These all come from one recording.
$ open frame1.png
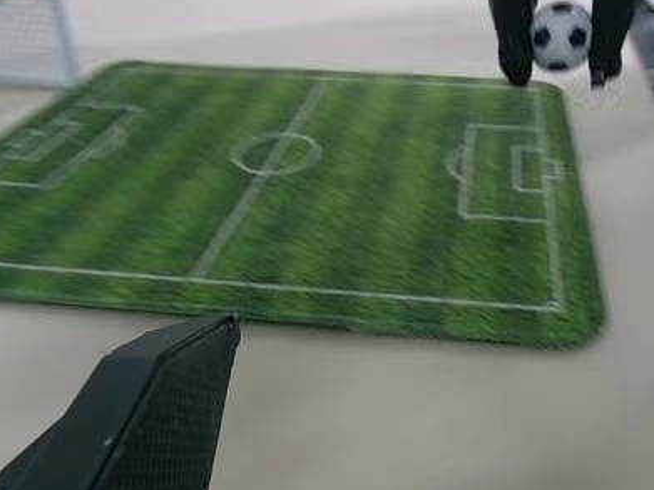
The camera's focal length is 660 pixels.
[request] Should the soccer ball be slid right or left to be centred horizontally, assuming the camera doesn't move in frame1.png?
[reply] left
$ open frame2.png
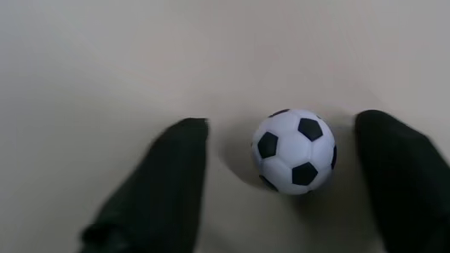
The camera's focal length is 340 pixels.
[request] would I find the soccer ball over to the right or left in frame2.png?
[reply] right
